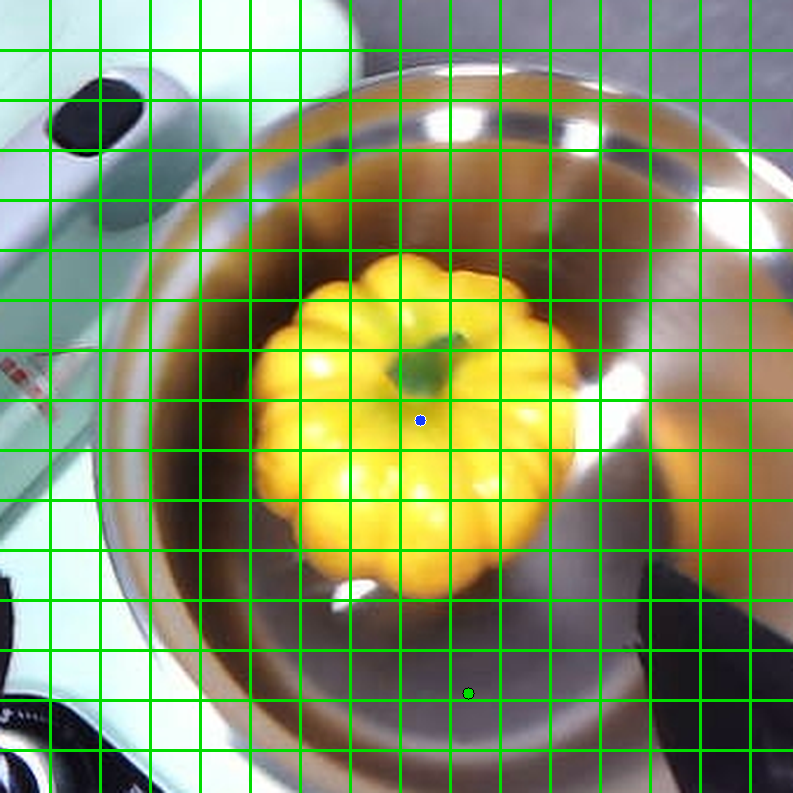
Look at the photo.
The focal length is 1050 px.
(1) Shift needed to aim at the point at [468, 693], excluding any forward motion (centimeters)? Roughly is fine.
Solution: right 3 cm; down 9 cm
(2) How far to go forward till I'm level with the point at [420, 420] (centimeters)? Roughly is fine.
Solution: ~11 cm
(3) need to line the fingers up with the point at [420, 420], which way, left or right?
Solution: right
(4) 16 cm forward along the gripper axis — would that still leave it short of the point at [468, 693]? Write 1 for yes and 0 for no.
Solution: 0
